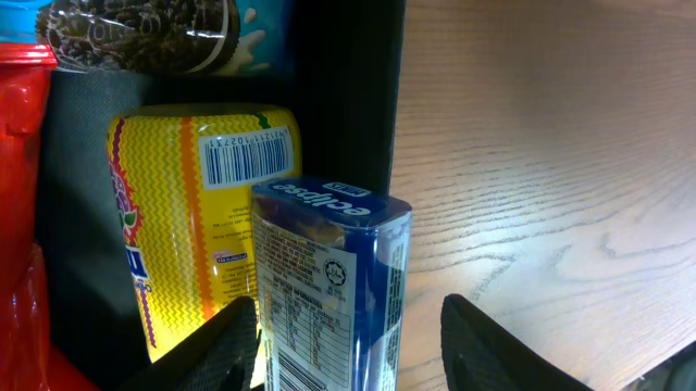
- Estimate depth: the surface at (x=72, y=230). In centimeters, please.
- That's 12.8 cm.
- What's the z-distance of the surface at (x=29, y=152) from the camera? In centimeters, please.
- The surface at (x=29, y=152) sits about 9.5 cm away.
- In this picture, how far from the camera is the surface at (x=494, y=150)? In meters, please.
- Close to 0.220 m.
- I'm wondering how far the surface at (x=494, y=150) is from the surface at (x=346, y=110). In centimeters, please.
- I'd say 14.9 cm.
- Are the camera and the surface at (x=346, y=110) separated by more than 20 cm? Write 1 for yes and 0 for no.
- 0
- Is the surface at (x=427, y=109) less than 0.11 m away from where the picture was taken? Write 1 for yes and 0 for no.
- 0
